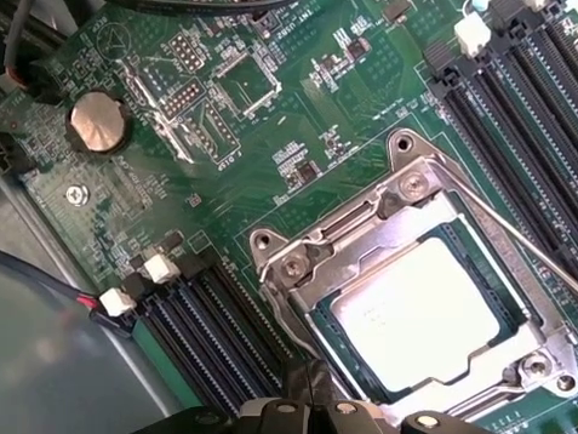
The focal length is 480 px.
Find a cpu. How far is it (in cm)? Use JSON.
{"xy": [424, 309], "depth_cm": 15.1}
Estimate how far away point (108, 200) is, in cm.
17.2
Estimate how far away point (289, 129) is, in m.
0.157
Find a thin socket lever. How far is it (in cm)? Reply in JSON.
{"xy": [561, 273], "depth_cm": 12.6}
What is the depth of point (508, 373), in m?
0.154
